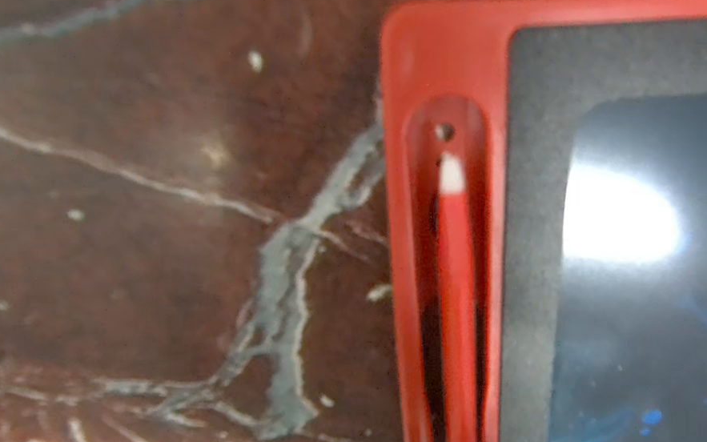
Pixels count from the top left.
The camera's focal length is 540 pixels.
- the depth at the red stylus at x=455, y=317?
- About 7.6 cm.
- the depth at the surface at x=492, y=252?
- About 7.4 cm.
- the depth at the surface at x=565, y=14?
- About 5.8 cm.
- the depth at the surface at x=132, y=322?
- About 8.8 cm.
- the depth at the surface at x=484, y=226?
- About 7.4 cm.
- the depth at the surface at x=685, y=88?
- About 6.1 cm.
